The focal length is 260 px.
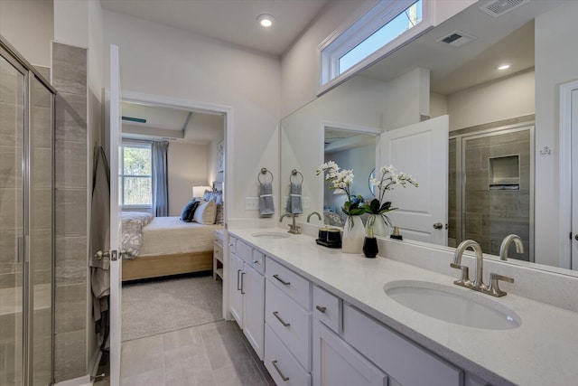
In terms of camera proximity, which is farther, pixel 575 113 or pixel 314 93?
pixel 314 93

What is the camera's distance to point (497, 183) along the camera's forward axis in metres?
1.07

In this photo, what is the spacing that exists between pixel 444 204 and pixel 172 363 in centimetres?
208

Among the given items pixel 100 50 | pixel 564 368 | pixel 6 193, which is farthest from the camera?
pixel 100 50

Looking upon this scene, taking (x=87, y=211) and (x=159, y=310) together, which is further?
(x=159, y=310)

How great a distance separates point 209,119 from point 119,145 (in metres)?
3.21

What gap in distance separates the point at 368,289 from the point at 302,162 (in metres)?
1.68

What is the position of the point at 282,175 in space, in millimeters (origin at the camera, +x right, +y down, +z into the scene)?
(-71, -180, 2768)

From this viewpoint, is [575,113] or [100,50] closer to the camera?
[575,113]

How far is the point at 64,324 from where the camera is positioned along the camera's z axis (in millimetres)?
1620

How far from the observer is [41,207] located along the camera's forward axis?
154cm

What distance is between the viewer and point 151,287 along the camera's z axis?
3.39m

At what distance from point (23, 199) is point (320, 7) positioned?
7.73ft

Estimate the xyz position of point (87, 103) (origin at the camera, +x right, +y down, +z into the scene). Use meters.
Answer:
(-1.28, -0.57, 1.68)

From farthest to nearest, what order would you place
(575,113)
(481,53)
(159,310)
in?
(159,310), (481,53), (575,113)

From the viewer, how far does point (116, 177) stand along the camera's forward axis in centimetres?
151

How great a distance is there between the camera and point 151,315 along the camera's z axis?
8.63ft

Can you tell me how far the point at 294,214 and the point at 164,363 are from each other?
155cm

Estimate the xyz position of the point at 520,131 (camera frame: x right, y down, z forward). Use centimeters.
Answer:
(88, -23, 100)

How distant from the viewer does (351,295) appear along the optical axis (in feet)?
3.02

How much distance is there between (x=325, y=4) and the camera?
6.73 feet

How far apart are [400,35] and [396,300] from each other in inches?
54.0

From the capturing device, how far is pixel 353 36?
1875mm
